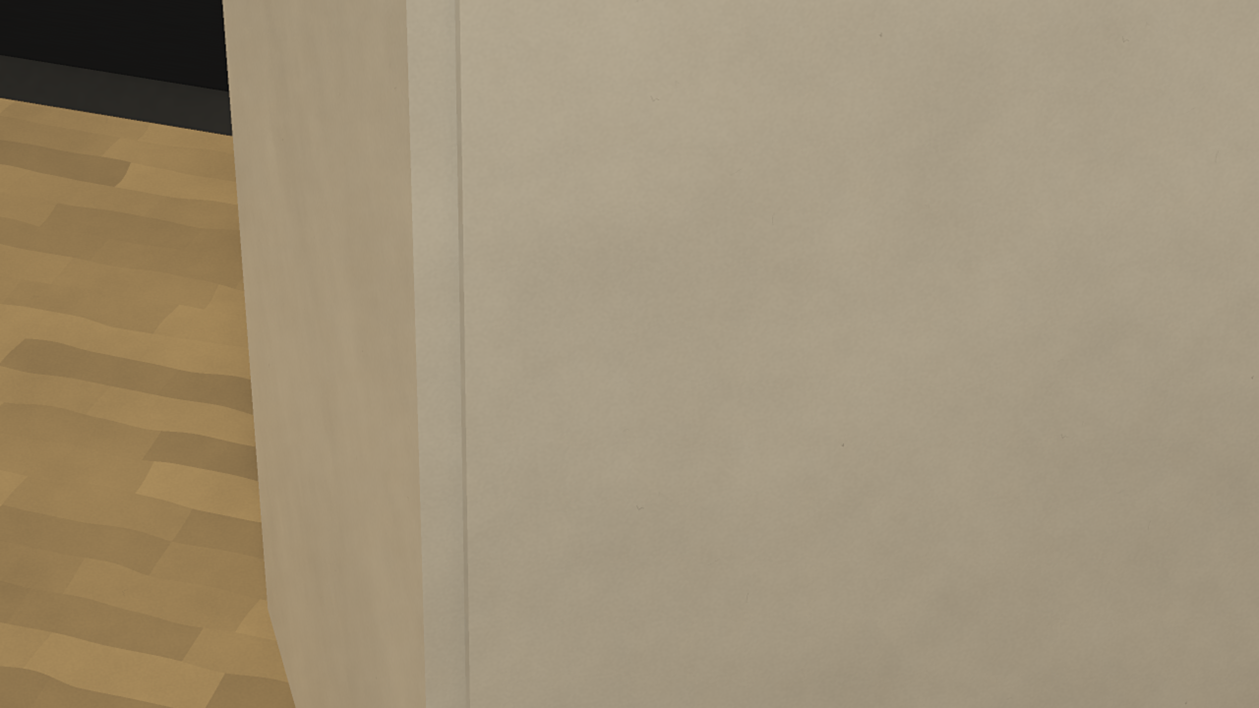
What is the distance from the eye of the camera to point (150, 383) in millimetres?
857

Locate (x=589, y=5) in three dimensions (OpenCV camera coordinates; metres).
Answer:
(-0.007, -0.057, 0.412)

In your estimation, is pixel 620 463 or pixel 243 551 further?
pixel 243 551

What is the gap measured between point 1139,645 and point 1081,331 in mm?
90

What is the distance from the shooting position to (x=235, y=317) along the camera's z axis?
0.892 metres

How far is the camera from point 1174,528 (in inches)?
20.57

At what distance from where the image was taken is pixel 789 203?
0.446 meters

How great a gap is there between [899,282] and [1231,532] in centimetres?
11.3

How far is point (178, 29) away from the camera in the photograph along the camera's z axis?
283.6cm

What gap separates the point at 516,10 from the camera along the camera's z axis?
408 millimetres

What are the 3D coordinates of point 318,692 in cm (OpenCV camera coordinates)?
(-8.3, 9.0, 66.6)

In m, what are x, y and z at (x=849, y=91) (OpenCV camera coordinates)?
(0.038, -0.046, 0.437)

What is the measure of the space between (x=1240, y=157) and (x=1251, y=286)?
1.23 inches

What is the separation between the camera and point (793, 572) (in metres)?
0.497

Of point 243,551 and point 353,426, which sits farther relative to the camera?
point 243,551

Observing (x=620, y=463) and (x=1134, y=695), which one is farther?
(x=1134, y=695)

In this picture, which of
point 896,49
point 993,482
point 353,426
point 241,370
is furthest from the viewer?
point 241,370

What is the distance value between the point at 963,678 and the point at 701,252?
0.436ft

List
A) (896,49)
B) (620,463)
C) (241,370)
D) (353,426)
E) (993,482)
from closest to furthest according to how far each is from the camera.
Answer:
1. (896,49)
2. (620,463)
3. (993,482)
4. (353,426)
5. (241,370)

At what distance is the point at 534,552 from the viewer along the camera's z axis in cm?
47.4

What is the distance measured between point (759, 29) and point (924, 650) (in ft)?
0.514

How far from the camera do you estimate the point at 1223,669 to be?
21.74 inches

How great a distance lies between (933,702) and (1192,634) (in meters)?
0.060
